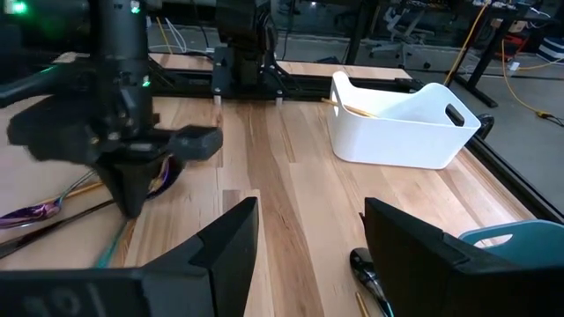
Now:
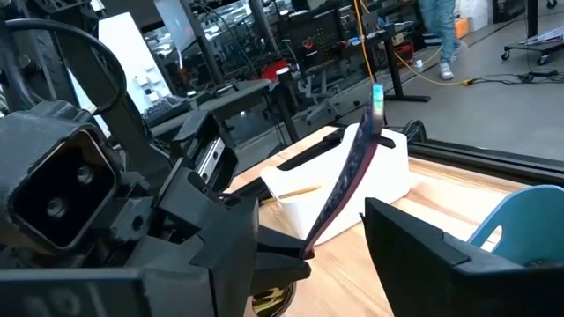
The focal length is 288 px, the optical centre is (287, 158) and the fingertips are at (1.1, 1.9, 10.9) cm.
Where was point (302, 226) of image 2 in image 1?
[351, 141]
